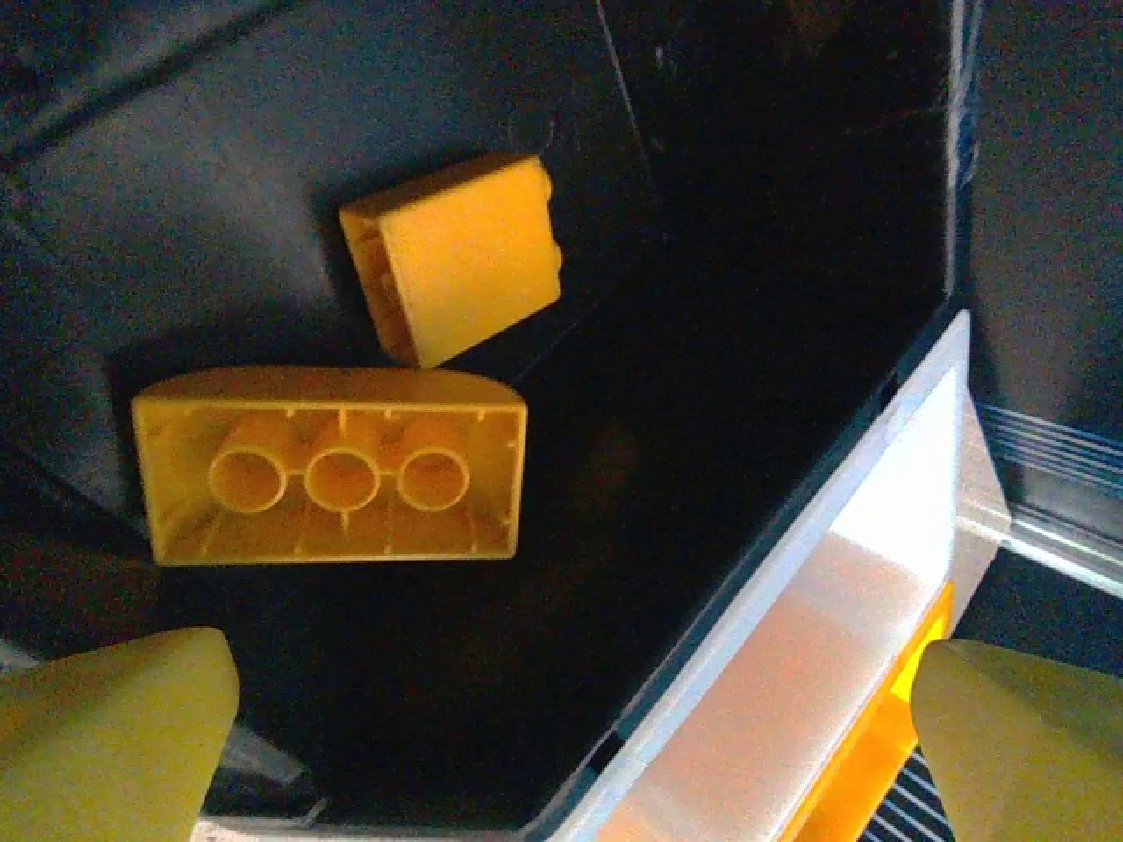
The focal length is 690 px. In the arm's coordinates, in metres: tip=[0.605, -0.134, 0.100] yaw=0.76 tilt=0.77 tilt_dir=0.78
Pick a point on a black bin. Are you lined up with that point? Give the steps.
Black bin: pixel (737, 264)
Going straight down, the gripper lands at: (404, 535)
Gap right in the image ≈ 0.106 m
Gap up in the image ≈ 0.030 m
Image right, in the arm's axes = (cos(yaw), sin(yaw)) = (cos(0.76), sin(0.76)) = (0.725, 0.689)
Image up, in the arm's axes = (-sin(yaw), cos(yaw)) = (-0.689, 0.725)
Move = gap right · image right + gap up · image up = 0.106 · (0.725, 0.689) + 0.030 · (-0.689, 0.725) = (0.056, 0.095) m
Target = tip + move = (0.605, -0.134) + (0.056, 0.095) = (0.661, -0.039) m
Length of the move = √(0.056² + 0.095²) = 0.110 m
Lined up (within 0.02 m)? 0.110 ≥ 0.02, so no
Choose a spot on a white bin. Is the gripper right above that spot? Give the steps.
White bin: pixel (843, 597)
Going straight down, the gripper lands at: (404, 535)
Gap right in the image ≈ 0.142 m
Gap up in the image ≈ -0.083 m
Image right, in the arm's axes = (cos(yaw), sin(yaw)) = (cos(0.76), sin(0.76)) = (0.725, 0.689)
Image up, in the arm's axes = (-sin(yaw), cos(yaw)) = (-0.689, 0.725)
Move = gap right · image right + gap up · image up = 0.142 · (0.725, 0.689) + (-0.083) · (-0.689, 0.725) = (0.160, 0.038) m
Target = tip + move = (0.605, -0.134) + (0.160, 0.038) = (0.765, -0.096) m
Length of the move = √(0.160² + 0.038²) = 0.164 m
Lined up (within 0.02 m)? 0.164 ≥ 0.02, so no
